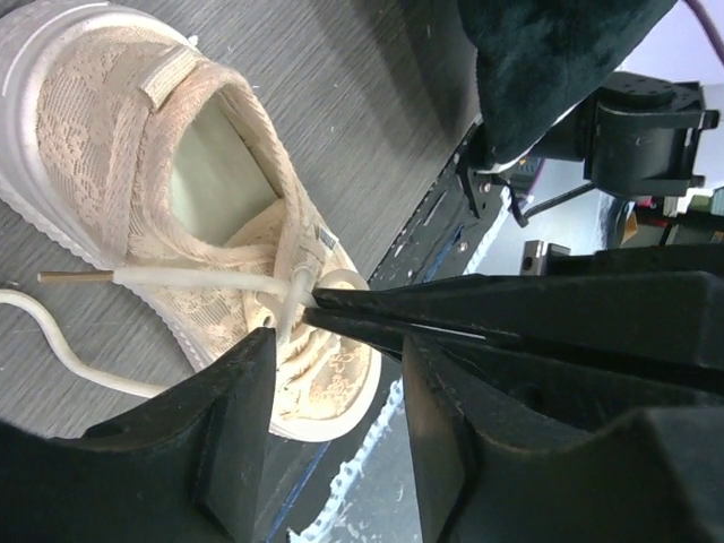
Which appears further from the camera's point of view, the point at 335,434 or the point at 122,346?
the point at 335,434

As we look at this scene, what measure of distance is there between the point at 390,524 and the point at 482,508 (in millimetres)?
457

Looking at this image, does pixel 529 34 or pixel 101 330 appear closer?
pixel 101 330

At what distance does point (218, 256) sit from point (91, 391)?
102 mm

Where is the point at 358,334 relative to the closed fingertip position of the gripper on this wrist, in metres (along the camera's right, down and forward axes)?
(0.006, 0.002, 0.016)

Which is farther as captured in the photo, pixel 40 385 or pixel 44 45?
pixel 40 385

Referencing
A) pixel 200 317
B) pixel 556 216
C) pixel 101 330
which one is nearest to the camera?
pixel 200 317

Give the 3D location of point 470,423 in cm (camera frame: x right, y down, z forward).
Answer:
(1.6, 2.3, 7.3)

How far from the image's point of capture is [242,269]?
6.63 inches

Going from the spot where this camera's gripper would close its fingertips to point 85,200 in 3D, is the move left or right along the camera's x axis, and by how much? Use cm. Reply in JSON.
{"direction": "left", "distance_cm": 6.8}

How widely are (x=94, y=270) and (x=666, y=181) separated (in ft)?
1.255

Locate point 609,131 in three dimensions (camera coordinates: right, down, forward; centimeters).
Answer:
(18.6, -10.5, 37.3)

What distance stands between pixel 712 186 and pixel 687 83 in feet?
0.255

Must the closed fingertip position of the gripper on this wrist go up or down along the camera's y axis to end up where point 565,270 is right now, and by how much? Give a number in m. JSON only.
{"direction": "up", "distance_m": 0.019}

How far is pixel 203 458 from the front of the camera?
72 mm

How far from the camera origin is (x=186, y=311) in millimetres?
167

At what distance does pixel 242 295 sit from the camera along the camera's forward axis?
17.6 centimetres

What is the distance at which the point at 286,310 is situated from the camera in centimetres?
17.2

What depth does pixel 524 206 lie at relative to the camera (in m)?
0.524

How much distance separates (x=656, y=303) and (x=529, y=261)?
0.278 feet

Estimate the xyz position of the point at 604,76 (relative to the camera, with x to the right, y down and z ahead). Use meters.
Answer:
(0.143, -0.115, 0.293)

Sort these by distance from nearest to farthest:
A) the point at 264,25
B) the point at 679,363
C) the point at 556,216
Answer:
the point at 679,363, the point at 264,25, the point at 556,216

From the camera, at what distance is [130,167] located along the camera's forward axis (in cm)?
12.2

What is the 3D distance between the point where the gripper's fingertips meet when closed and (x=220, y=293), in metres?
0.046

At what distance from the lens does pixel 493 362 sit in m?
0.146

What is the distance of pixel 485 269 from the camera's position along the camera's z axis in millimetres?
501

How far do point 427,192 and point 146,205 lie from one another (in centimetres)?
28.2
